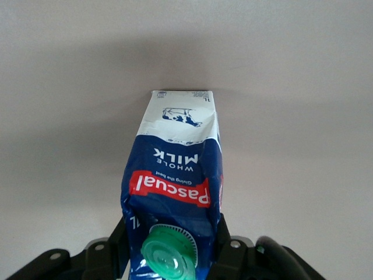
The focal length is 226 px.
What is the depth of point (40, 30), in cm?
25.3
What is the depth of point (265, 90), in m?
0.285
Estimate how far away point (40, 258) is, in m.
0.104
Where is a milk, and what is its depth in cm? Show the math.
Position in the image: (174, 169)
Edge pixels: (121, 185), (222, 185)
Apparent size = 222 - 121 = 101 px
Actual size ≈ 6.5 cm
Depth = focal length × actual size / apparent size = 226 × 6.5 / 101 = 14.5 cm
